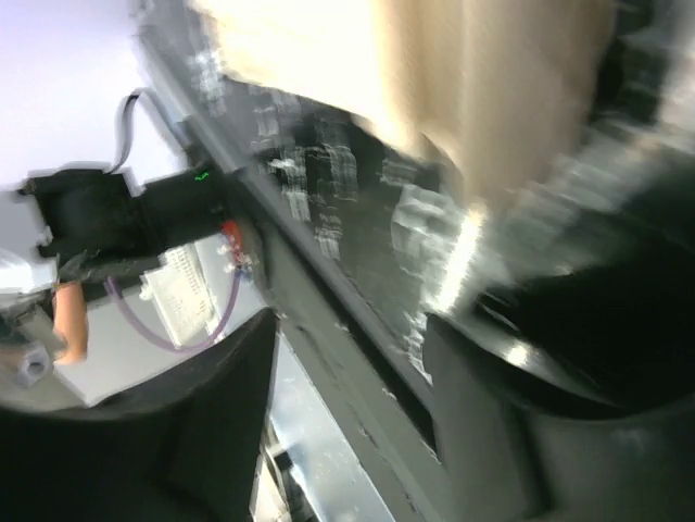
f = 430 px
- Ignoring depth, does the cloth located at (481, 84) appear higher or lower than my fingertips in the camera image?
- Higher.
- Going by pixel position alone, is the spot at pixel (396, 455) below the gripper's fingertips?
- Yes.
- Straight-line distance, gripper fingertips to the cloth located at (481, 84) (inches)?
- 3.5 inches.
